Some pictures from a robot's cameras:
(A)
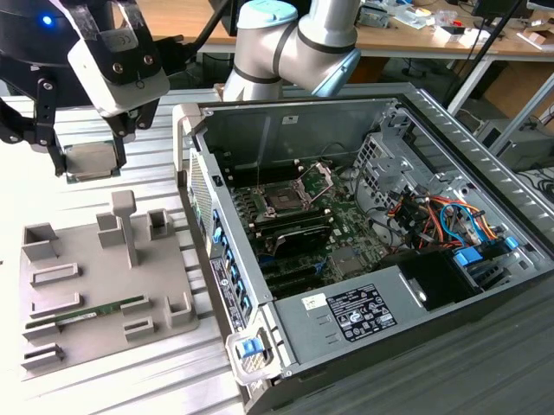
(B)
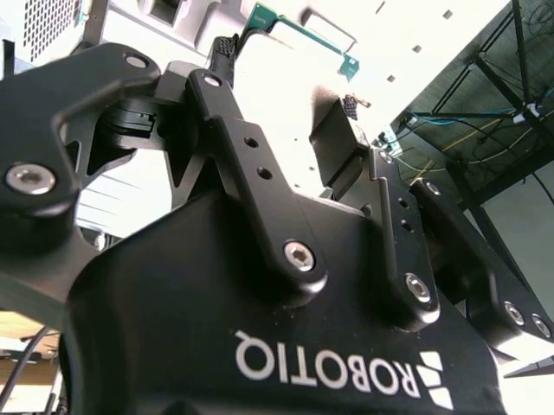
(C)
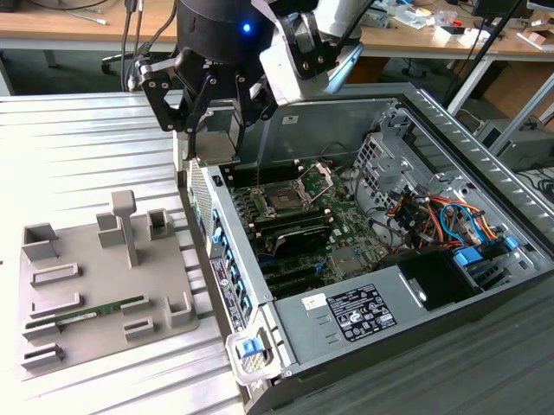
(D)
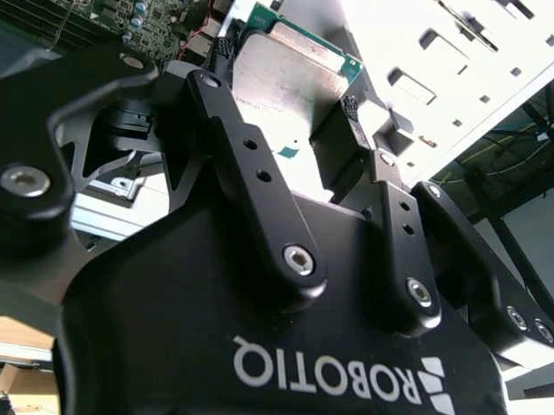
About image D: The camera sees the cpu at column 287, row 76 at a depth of fifteen centimetres.
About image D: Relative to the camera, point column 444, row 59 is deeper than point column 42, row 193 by twenty-nine centimetres.
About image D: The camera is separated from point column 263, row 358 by six centimetres.
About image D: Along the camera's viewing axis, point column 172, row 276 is seven centimetres out.
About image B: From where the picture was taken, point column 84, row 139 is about nine centimetres away.
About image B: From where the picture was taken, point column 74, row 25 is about thirty-one centimetres away.
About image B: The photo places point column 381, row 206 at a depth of ten centimetres.
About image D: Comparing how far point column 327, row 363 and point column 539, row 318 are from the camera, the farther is point column 539, row 318.
